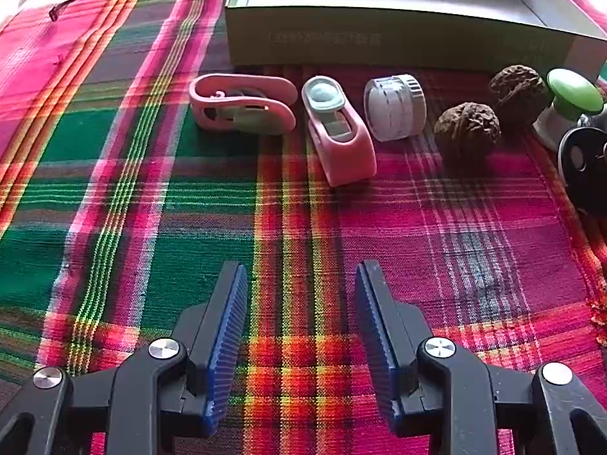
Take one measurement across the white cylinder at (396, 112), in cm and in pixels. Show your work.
True size: about 2.7 cm
Opposite edges: (389, 76), (401, 139)
Apparent size = sqrt((401 - 389)^2 + (139 - 76)^2) = 64 px
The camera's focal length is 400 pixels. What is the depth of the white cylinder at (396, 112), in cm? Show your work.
Distance = focal length * true size / apparent size = 400 * 2.7 / 64 = 16.9 cm
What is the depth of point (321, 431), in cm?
9.5
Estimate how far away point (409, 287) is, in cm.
12.6
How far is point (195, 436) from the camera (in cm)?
6.4
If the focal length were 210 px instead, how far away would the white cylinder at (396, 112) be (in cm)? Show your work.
Distance = focal length * true size / apparent size = 210 * 2.7 / 64 = 8.9 cm
